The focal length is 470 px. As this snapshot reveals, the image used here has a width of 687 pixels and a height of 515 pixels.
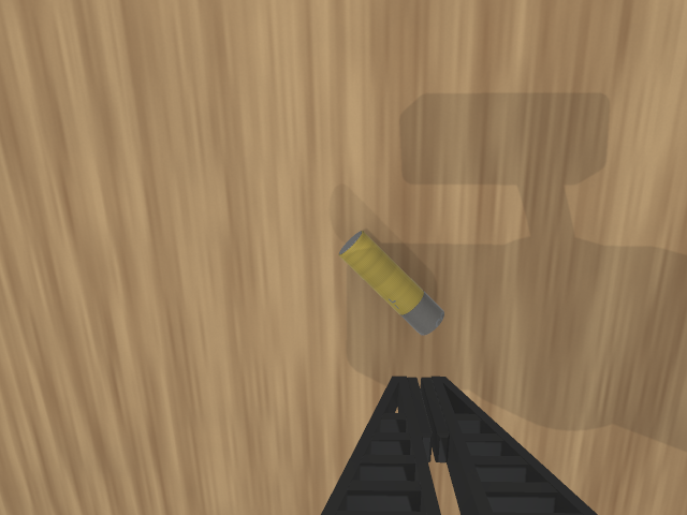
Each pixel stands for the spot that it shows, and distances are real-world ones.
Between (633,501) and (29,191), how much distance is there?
1.039 ft

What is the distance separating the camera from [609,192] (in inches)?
7.41

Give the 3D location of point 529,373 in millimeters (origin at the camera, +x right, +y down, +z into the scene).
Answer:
(85, 53, 214)

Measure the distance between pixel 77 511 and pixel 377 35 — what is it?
0.276 meters

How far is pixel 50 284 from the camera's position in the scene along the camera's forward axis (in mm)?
209

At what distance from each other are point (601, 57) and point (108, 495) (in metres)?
0.303

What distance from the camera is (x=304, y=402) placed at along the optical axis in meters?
0.223

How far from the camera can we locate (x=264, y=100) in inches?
7.17

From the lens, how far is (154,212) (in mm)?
197

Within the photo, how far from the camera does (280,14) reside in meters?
0.173

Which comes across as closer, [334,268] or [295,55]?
[295,55]

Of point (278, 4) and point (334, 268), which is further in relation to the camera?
point (334, 268)

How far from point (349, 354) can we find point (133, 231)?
0.358 feet

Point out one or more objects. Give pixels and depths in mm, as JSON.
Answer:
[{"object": "battery", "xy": [392, 283], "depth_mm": 188}]

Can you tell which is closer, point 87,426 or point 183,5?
point 183,5

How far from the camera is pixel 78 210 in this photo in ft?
0.650

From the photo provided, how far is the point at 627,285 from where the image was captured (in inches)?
7.86

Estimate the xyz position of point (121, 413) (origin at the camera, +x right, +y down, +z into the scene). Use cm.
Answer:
(-10.8, 7.6, 22.8)
